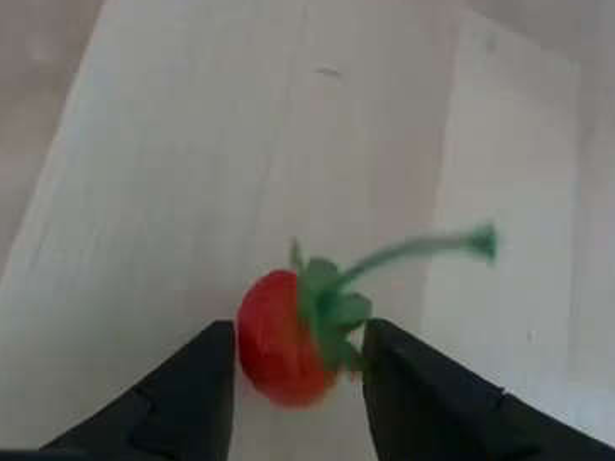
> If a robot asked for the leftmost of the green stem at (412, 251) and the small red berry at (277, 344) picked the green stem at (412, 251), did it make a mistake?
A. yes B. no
A
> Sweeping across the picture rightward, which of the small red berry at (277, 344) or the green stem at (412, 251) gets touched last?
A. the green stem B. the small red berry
A
